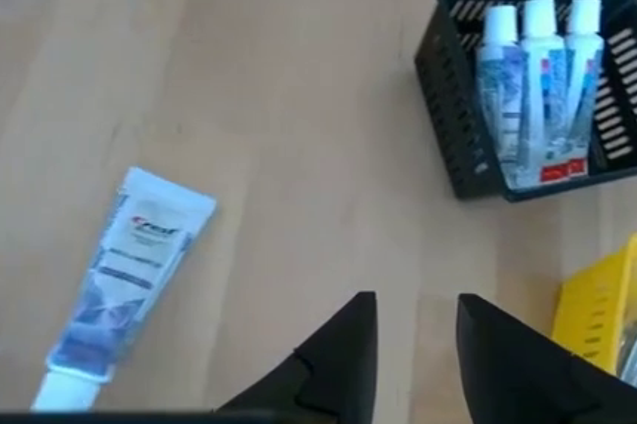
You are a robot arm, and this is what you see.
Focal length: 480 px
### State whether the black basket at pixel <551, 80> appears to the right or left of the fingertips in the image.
right

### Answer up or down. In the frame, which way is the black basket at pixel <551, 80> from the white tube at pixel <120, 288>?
up

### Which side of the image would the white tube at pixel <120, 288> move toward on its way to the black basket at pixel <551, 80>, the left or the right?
right

